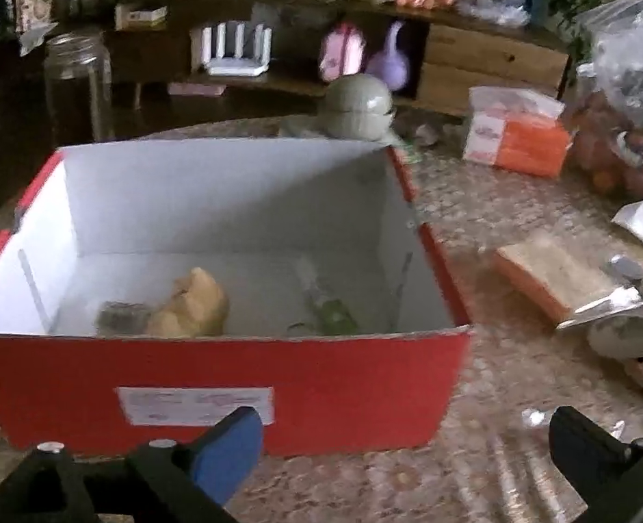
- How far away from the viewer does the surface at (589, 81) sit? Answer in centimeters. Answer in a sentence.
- Measured from the camera, the surface at (589, 81) is 58.6 centimeters away.
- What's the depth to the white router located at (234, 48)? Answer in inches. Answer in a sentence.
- Along the camera's viewing axis, the white router located at (234, 48) is 74.7 inches out.
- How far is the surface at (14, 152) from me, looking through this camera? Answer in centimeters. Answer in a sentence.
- The surface at (14, 152) appears at a camera distance of 170.7 centimeters.
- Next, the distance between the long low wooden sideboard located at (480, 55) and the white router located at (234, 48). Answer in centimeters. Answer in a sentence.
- The real-world distance between the long low wooden sideboard located at (480, 55) and the white router located at (234, 48) is approximately 94.5 centimeters.
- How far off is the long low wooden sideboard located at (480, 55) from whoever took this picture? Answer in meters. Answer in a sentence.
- The long low wooden sideboard located at (480, 55) sits 1.602 meters from the camera.
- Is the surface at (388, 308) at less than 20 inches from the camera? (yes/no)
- Yes.
